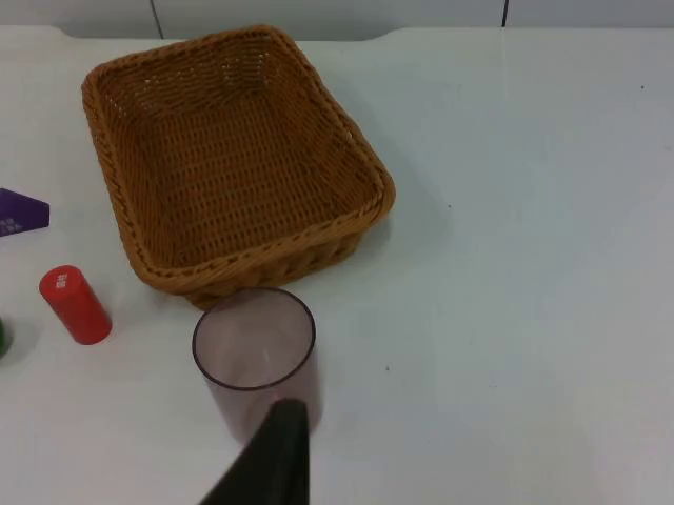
> Checking: how far is the spot at pixel (215,38) from the spot at pixel (555,244) (cm)? Answer in a sentence.
The distance is about 36.8 cm.
> Tell me how far into the scene the spot at pixel (91,445) sits, measured from the camera. Measure in cm. Tell me briefly.
Maybe 42.1 cm.
> Compute the depth of the spot at pixel (215,38) in camera coordinates. Measure in cm. Tell me briefly.
Depth: 61.7 cm.
> Between the spot at pixel (555,244) and the spot at pixel (322,440), which is further from where the shot was taken? Answer in a sentence.
The spot at pixel (555,244) sits farther back.
> If you measured straight from the spot at pixel (87,468) to the spot at pixel (322,440) with a ruler, what would you get (cm)? Tell me briefly.
Best guess: 15.0 cm.
> Taking the spot at pixel (87,468) as the closer one, how much farther is the spot at pixel (189,86) (cm)? Answer in a sentence.
The gap is 21.8 cm.
> What's the camera depth reading for the spot at pixel (108,247) (cm)? Tell me briefly.
53.7 cm or so.
> For the log: distance between the spot at pixel (189,86) and the spot at pixel (108,247) (cm)? Tell me briefly.
Around 19.0 cm, point to point.
